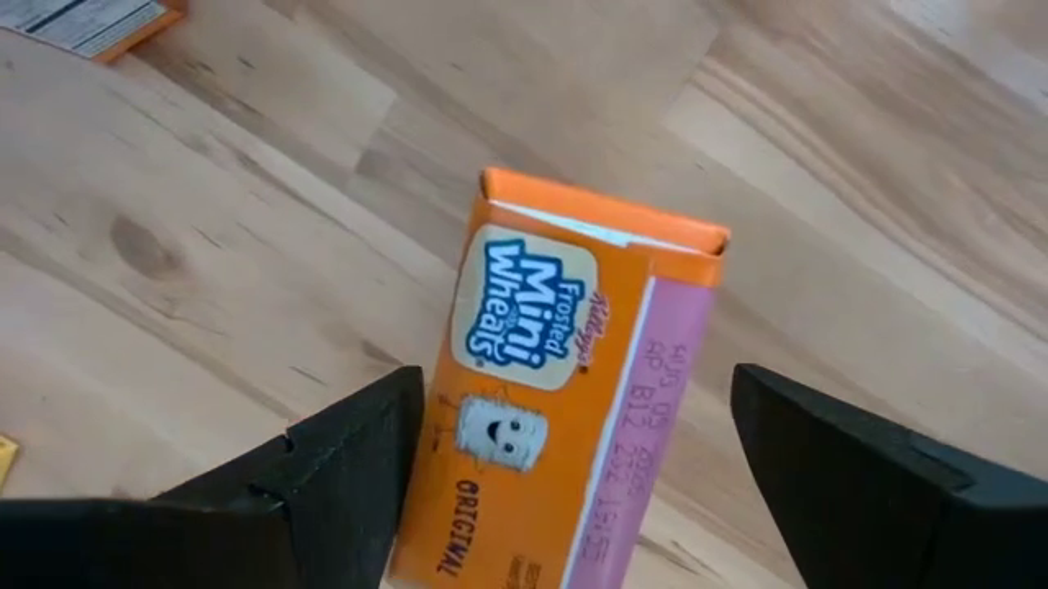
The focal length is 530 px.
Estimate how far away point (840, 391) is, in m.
0.205
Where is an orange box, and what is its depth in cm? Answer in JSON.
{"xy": [591, 269], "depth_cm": 7.7}
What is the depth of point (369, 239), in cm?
20.8
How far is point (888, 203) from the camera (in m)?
0.194
